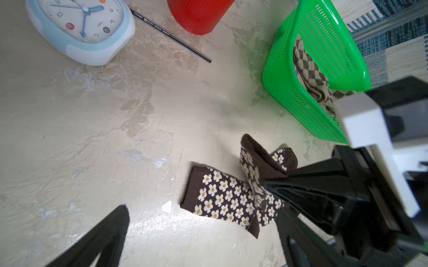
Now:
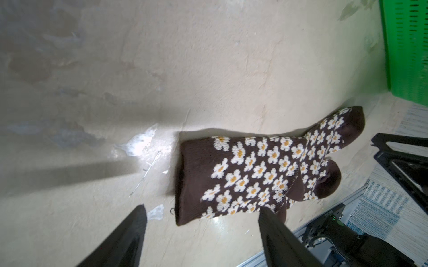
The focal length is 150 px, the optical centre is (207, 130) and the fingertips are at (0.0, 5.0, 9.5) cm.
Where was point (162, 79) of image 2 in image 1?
[171, 134]
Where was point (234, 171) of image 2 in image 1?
[213, 184]
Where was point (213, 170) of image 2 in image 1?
[203, 178]
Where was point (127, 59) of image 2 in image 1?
[160, 128]
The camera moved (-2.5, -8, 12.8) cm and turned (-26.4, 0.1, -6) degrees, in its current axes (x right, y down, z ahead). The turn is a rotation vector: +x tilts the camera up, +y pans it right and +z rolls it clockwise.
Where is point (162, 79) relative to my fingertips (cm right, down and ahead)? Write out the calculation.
In image 1: (171, 134)
Lens distortion: small, but non-square pixels can throw off triangulation
Depth by eye: about 9.8 cm
Right of the camera: about -3.0 cm
Down from the camera: about -3.1 cm
From the fingertips = (right, down, depth) - fingertips = (-3.0, -3.1, 9.8) - (0.0, 5.0, 9.5) = (-3.0, -8.1, 0.3) cm
Would closing now pinch that exact spot? no
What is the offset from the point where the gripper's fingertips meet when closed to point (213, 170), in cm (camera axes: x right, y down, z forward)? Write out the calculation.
In image 1: (203, 178)
Lens distortion: small
With the camera's turn undone = (203, 178) rotated by (26.4, -0.1, 6) degrees = (202, 107)
Parallax in y = 107 - 170 = -63 px
Pixels from centre = 107 - 130 = -23 px
Depth = (focal length * move down - pixels from centre * move ahead) / parallax = (150 * (-8) - (-23) * 12.8) / (-63) = (-1200 - (-294.4)) / (-63) = -905.6 / (-63) = 14.4 cm
Right of the camera = (x - centre x) * depth / focal length = (213 - 207) * 14.4 / 150 = 0.6 cm
Down from the camera = (y - centre y) * depth / focal length = (170 - 130) * 14.4 / 150 = 3.8 cm
From the fingertips = (right, down, depth) - fingertips = (0.6, 3.8, 14.4) - (0.0, 5.0, 9.5) = (0.6, -1.2, 4.9) cm
Would closing now pinch that exact spot? no
